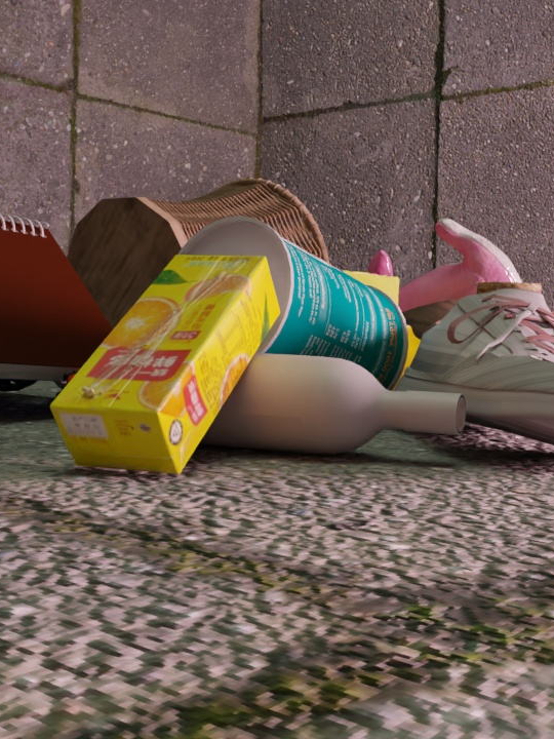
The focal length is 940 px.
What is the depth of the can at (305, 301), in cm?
62.3
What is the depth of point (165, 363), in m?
0.45
